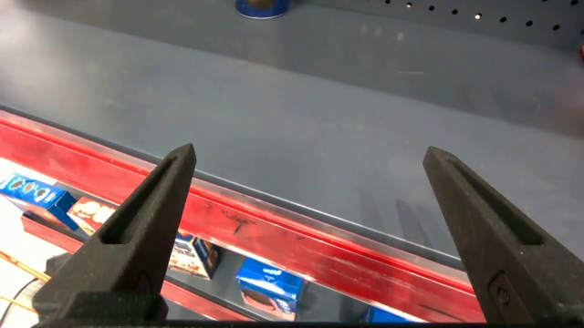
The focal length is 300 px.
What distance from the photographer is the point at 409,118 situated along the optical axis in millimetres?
259

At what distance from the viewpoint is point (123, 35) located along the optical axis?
0.326m

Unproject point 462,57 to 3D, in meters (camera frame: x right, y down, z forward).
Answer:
(0.186, -0.114, 0.317)

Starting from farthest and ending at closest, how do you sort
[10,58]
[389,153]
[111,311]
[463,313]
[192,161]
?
[10,58] > [389,153] > [463,313] > [192,161] > [111,311]

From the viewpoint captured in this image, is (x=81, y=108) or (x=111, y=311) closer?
(x=111, y=311)

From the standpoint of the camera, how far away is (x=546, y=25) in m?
0.332

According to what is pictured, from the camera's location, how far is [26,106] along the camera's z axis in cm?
25.3

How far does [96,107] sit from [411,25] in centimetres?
35.0

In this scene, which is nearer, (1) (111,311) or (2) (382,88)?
(1) (111,311)

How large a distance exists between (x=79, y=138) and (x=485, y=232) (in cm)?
26.2

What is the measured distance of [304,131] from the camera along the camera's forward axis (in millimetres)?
246

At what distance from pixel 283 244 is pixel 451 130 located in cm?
17.2

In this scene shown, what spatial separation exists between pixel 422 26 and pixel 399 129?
0.598ft

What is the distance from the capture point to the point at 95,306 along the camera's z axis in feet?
0.188

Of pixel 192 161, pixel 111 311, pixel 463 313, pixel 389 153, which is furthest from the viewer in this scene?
pixel 389 153

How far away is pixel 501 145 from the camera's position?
9.56 inches

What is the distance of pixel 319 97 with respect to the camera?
0.895 ft

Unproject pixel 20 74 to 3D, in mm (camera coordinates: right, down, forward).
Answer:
(-259, -85, 280)

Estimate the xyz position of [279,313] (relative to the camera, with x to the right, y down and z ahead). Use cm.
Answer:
(-2.0, 27.7, 53.8)

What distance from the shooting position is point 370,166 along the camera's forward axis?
22.5cm

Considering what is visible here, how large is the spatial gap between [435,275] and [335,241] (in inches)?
2.45

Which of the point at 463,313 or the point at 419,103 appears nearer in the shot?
the point at 463,313

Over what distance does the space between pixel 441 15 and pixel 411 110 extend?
0.175m
